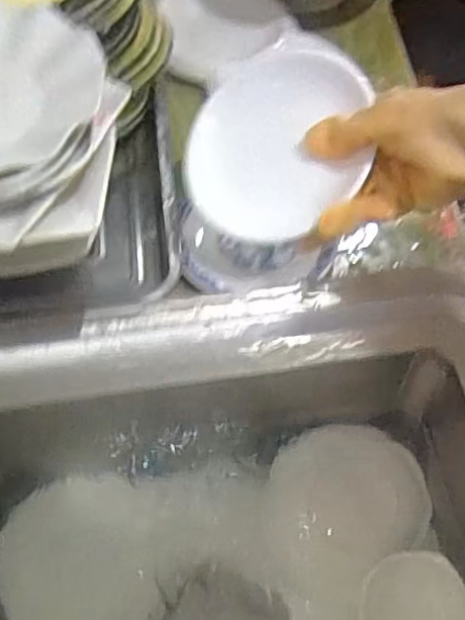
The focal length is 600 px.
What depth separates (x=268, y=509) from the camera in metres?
0.49

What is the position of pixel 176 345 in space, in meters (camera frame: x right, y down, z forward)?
(-0.043, 0.032, 0.476)

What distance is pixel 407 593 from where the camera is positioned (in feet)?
1.46

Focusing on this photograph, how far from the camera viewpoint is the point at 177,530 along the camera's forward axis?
0.48 metres

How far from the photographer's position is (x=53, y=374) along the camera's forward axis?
1.510 feet

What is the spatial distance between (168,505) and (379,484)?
18.8 centimetres

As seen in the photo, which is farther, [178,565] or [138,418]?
[138,418]

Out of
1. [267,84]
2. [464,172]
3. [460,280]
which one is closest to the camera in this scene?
[464,172]

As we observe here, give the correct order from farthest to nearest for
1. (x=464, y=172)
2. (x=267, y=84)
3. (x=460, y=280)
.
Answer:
1. (x=267, y=84)
2. (x=460, y=280)
3. (x=464, y=172)

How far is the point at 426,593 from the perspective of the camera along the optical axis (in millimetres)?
441

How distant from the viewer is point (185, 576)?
1.522 ft

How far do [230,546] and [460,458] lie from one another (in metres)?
0.22

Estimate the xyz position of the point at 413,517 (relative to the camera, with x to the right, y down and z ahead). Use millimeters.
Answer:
(159, 182, 490)

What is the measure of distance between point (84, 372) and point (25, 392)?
0.04m

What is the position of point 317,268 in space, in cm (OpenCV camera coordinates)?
(8.1, -3.3, 57.2)

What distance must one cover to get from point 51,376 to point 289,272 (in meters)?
0.24

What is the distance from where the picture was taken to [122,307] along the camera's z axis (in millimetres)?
510

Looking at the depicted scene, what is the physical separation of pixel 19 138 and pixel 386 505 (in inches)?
16.48

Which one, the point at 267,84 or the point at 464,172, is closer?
the point at 464,172

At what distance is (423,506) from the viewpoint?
496 millimetres

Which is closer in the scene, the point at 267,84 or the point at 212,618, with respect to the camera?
the point at 212,618

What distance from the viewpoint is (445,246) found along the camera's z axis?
616 mm

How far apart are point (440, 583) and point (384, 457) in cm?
12.0
